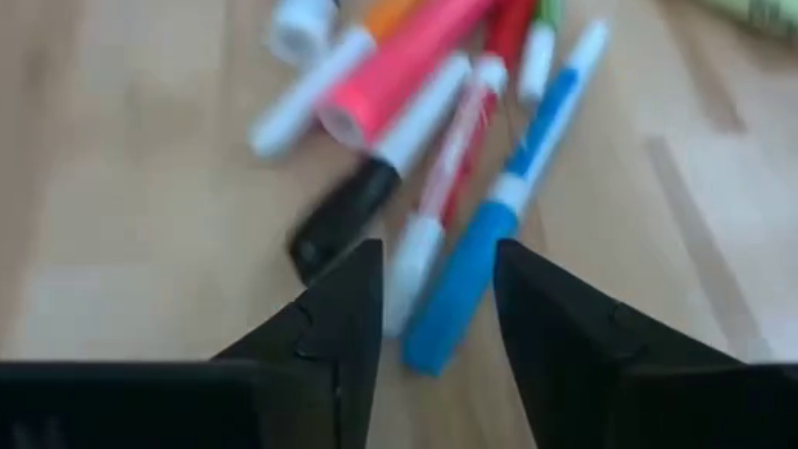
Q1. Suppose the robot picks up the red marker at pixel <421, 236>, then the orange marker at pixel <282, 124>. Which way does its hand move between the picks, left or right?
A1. left

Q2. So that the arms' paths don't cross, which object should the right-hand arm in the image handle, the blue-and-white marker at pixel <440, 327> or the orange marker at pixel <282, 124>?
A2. the blue-and-white marker

